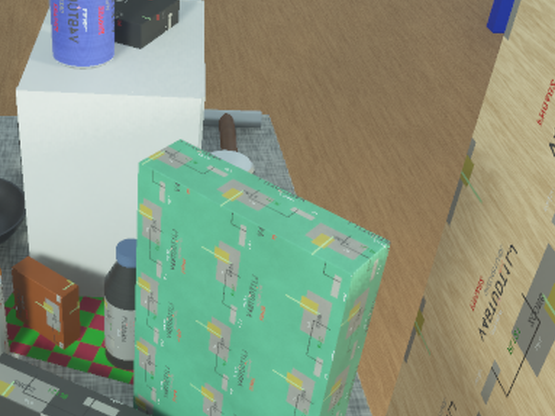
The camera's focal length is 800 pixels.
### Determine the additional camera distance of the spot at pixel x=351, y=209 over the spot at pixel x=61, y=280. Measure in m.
1.97

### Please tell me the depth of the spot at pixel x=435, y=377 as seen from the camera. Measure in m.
1.60

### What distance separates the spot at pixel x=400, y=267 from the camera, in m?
2.56

